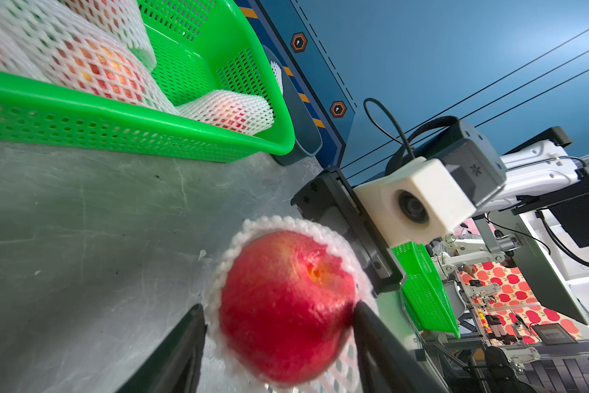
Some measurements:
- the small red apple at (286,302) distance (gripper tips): 2.0 cm
